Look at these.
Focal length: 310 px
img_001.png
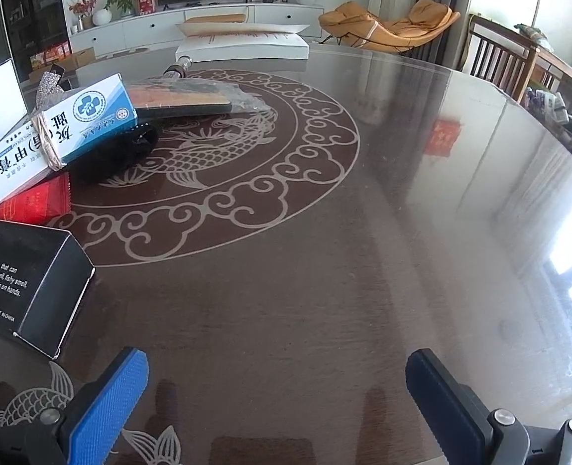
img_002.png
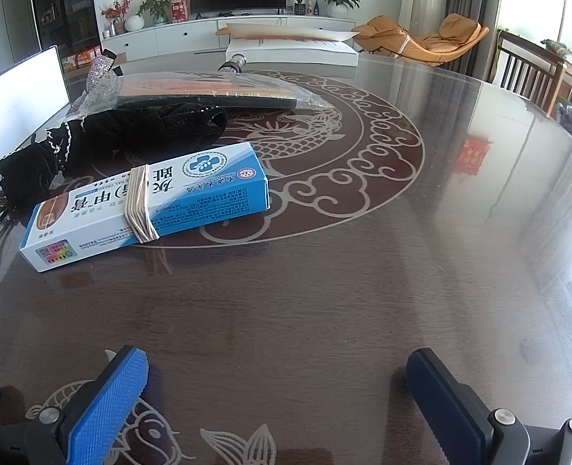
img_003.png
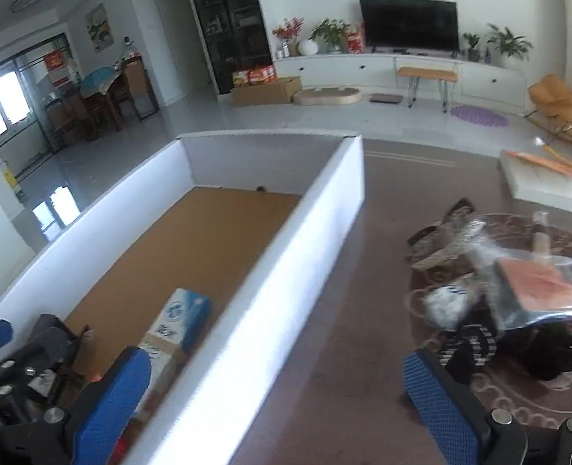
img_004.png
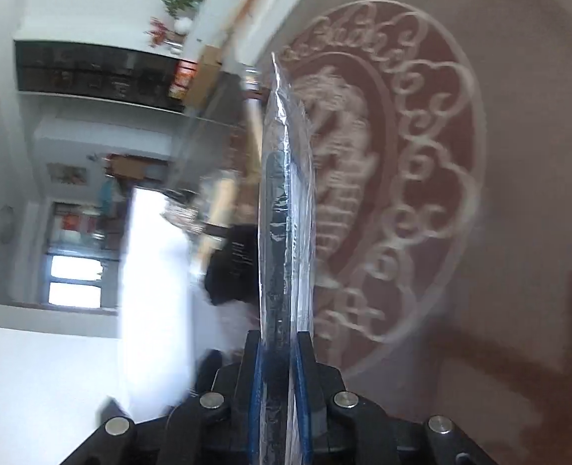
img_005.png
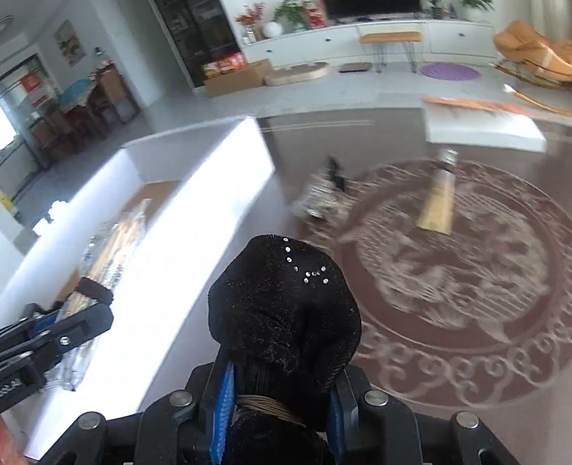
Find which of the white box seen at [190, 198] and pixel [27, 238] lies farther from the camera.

Pixel [27, 238]

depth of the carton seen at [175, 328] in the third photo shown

Roughly 0.27 meters

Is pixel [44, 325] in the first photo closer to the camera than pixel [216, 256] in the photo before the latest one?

Yes

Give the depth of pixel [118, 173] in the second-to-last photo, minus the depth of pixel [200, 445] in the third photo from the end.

3.89 meters

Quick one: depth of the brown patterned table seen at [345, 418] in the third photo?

Roughly 0.21 meters

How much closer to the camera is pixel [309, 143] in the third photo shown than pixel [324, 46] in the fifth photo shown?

2.09 meters

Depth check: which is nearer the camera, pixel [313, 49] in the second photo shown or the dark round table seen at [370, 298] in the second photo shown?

The dark round table seen at [370, 298] in the second photo shown

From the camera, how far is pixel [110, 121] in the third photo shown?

Roughly 3.76 meters

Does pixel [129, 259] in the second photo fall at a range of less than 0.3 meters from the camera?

Yes

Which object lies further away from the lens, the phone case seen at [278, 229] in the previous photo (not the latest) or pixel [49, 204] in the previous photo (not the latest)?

Pixel [49, 204] in the previous photo (not the latest)

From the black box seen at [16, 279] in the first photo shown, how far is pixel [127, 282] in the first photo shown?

Roughly 0.06 meters

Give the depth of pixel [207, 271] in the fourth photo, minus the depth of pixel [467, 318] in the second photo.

0.16 meters

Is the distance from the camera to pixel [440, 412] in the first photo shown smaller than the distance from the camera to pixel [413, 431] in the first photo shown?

Yes

